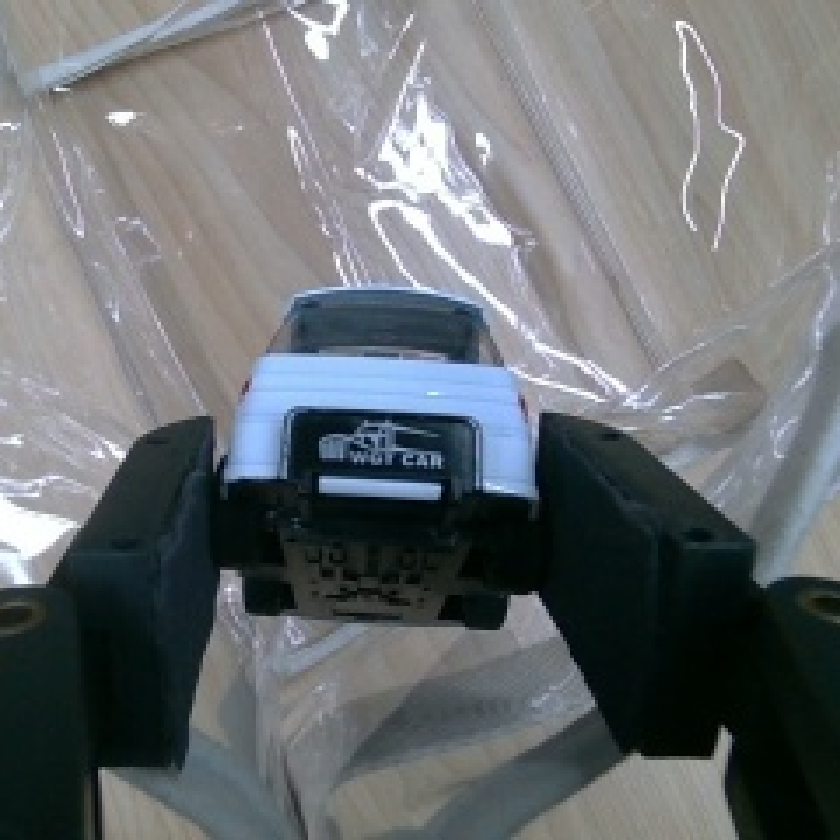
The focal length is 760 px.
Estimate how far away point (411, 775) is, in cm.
27.0
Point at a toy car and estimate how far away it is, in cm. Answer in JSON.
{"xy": [379, 467], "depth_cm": 9.2}
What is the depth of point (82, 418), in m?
0.277
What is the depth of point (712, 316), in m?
0.310
